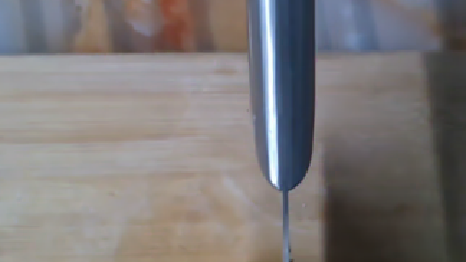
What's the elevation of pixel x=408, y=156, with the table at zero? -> 0.017 metres.
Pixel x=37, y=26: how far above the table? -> 0.000 metres.
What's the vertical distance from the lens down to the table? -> 0.316 metres.
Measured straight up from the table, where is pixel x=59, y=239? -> 0.017 metres.
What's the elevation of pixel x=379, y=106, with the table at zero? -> 0.017 metres.
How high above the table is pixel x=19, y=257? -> 0.017 metres.
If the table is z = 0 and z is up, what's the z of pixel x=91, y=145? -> 0.017 metres.
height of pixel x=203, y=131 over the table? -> 0.017 metres.
